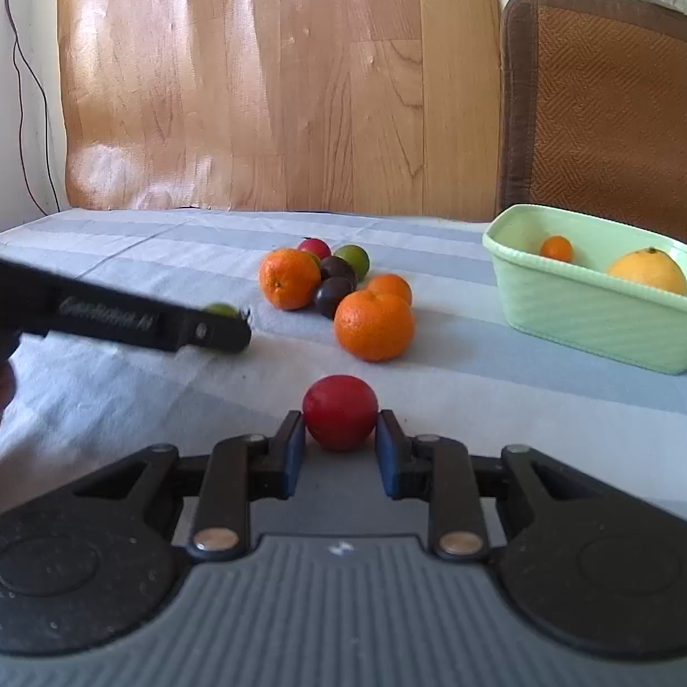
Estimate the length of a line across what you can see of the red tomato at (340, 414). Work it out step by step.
Real span ≈ 2.8 cm
Endpoints: (332, 374), (349, 450)
Apparent span = √((349 − 332)² + (450 − 374)²) = 78 px
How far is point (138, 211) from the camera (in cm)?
57.2
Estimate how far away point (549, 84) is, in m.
0.347
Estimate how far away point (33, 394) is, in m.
0.187
